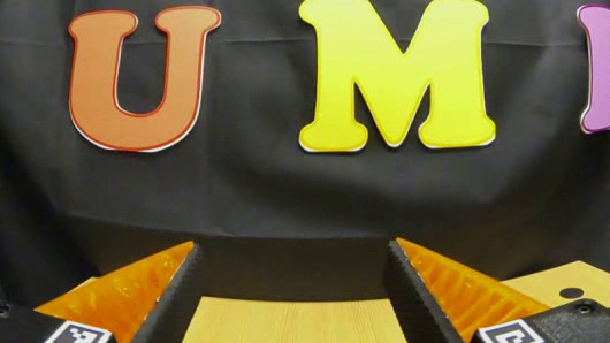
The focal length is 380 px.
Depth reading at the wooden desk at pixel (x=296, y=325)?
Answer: About 0.606 m
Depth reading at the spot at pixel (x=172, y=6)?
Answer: About 0.537 m
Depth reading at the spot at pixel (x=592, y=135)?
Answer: About 0.547 m
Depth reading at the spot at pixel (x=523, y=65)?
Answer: About 0.562 m
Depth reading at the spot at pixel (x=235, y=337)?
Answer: About 0.549 m
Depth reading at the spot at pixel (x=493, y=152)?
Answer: About 0.600 m
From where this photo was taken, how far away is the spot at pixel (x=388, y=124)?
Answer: About 0.580 m
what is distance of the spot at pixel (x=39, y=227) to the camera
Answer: About 0.609 m
